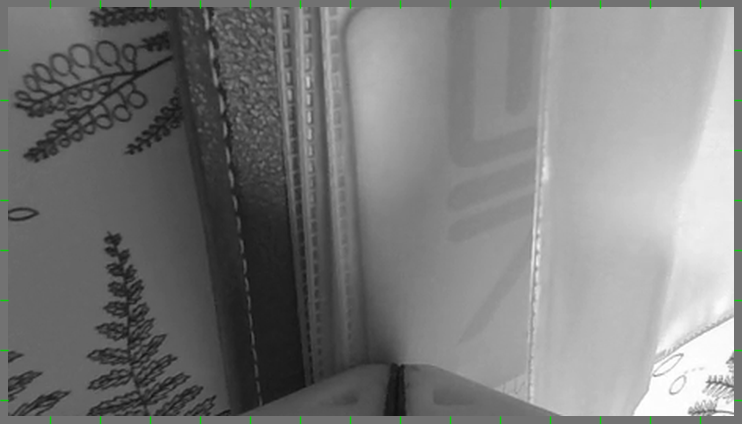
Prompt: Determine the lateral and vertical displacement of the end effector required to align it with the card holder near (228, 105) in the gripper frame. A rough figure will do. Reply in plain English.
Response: 2 cm to the left and 5 cm up in the gripper's frame.

